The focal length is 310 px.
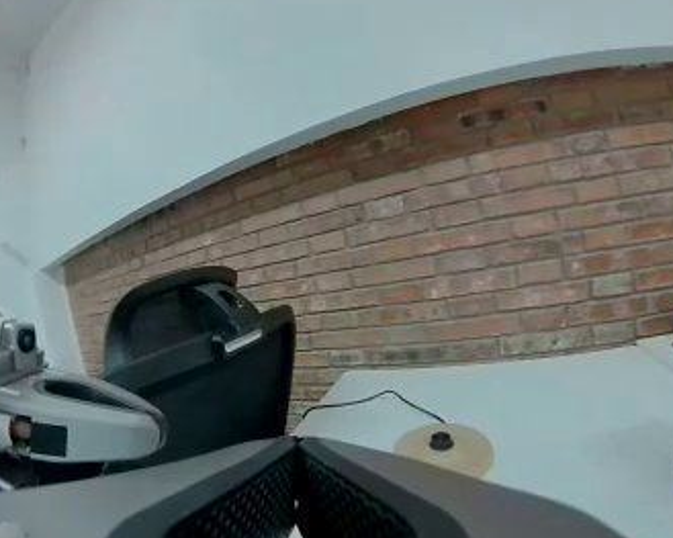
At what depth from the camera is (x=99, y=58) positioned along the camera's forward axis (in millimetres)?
1112

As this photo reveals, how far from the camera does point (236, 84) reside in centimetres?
83.5

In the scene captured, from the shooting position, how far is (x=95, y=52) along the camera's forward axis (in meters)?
1.126

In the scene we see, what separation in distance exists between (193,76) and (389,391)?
3.753 ft

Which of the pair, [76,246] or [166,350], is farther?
[76,246]

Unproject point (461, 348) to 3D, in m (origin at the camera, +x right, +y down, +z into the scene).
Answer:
(0.342, 0.213, 0.804)

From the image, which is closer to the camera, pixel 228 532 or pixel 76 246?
pixel 228 532

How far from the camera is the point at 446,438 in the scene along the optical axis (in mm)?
440

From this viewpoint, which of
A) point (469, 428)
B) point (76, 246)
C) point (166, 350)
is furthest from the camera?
point (76, 246)

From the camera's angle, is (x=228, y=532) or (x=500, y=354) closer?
(x=228, y=532)

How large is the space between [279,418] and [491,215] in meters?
0.732

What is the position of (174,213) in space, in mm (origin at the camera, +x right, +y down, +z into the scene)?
(-655, -233, 1158)

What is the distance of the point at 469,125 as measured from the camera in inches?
29.78

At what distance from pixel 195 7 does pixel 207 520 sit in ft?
4.567

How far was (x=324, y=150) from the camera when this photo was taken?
90.7cm

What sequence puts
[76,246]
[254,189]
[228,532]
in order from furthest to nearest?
[76,246], [254,189], [228,532]

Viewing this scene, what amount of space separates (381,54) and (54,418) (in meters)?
0.874

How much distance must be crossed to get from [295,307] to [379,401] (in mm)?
421

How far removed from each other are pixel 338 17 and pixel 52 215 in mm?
1804

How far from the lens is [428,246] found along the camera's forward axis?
2.693 ft

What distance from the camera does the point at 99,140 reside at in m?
1.124

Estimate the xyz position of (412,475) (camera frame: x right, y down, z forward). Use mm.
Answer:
(21, 54, 71)

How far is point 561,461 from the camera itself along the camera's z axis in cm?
35.7
